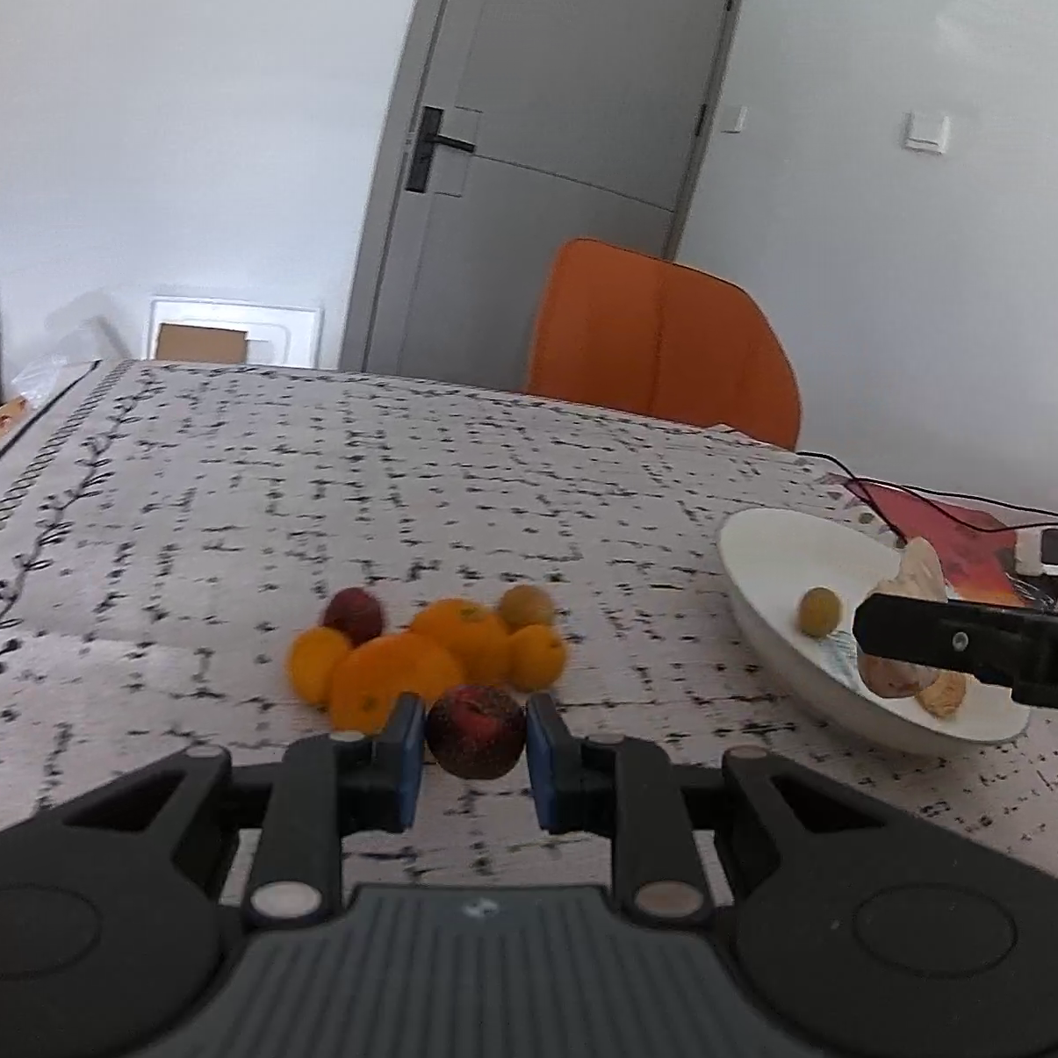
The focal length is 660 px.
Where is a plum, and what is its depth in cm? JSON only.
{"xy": [475, 730], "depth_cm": 13.4}
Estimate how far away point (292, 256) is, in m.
1.512
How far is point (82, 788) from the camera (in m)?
0.155
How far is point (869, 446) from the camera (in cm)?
107.6
